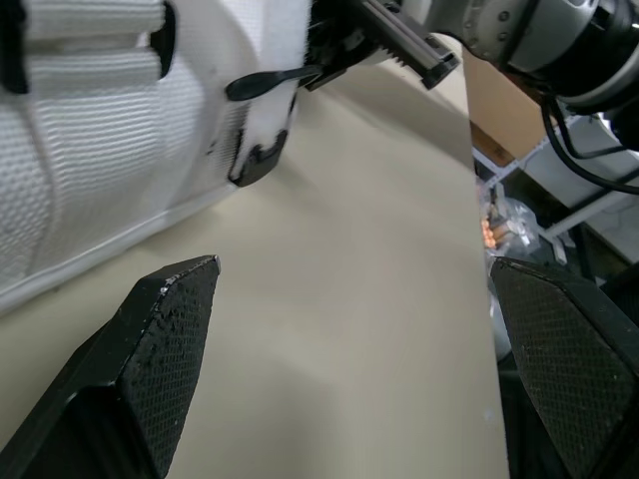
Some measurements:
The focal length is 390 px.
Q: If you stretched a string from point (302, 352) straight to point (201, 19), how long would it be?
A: 9.7 centimetres
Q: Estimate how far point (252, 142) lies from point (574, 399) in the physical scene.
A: 9.7 centimetres
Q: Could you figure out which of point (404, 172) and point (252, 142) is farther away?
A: Point (404, 172)
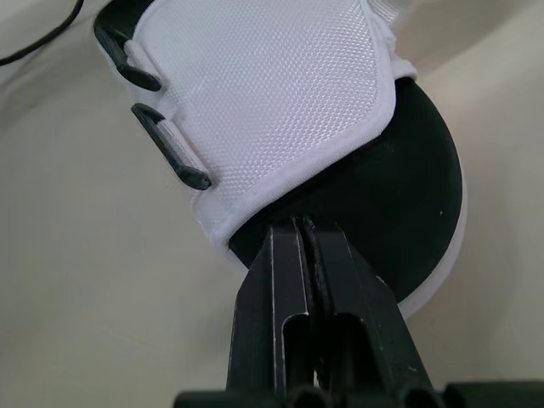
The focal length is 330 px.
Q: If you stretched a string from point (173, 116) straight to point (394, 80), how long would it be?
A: 7.4 centimetres
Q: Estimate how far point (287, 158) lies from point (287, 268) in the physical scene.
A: 3.7 centimetres
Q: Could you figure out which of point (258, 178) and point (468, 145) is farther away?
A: Point (468, 145)
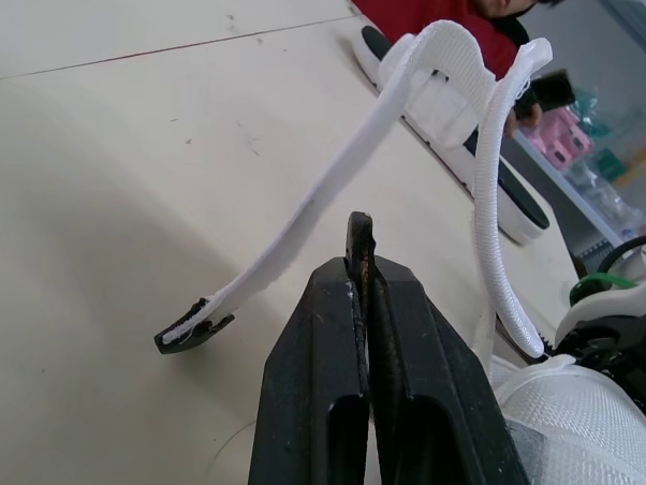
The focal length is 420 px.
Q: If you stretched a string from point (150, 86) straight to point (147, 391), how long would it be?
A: 12.5 centimetres
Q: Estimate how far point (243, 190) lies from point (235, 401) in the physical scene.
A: 8.6 centimetres
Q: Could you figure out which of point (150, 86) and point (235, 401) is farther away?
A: Point (150, 86)
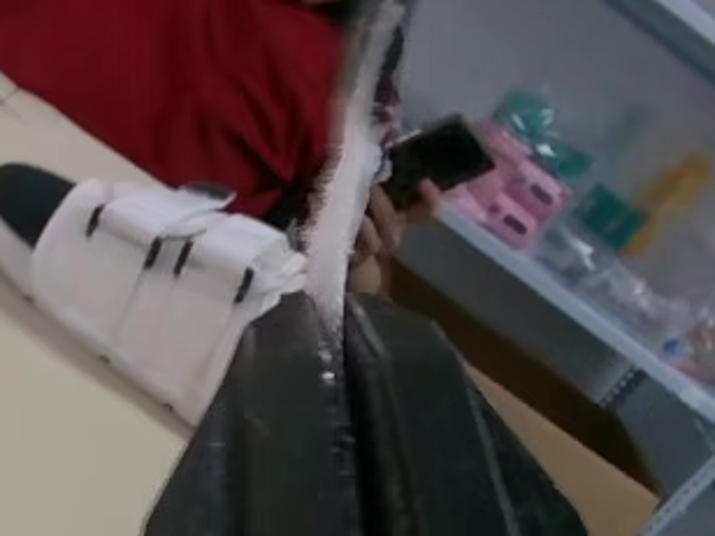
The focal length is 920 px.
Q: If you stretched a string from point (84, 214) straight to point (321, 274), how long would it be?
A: 29.5 centimetres
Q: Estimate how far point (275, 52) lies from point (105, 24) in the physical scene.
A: 18.1 centimetres
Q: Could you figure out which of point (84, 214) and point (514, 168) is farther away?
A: Point (514, 168)
